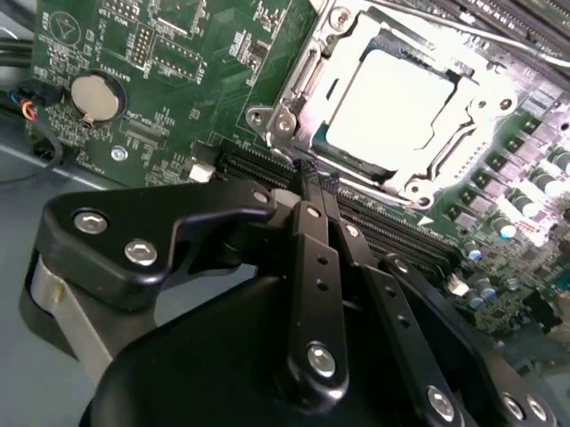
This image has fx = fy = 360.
Q: Tell me if the cpu at [392, 101] is farther away than the spot at pixel [118, 287].
A. Yes
B. No
A: A
Q: From where this photo was taken, how far away is the spot at pixel [535, 68]?
A. 3 inches
B. 6 inches
C. 12 inches
A: B
Q: How much is the distance from the cpu at [392, 101] to the spot at pixel [118, 287]?
A. 5 inches
B. 3 inches
A: A
Q: Depth of the spot at pixel [293, 165] from the viewer?
A. 2 inches
B. 3 inches
C. 7 inches
D. 13 inches
A: C
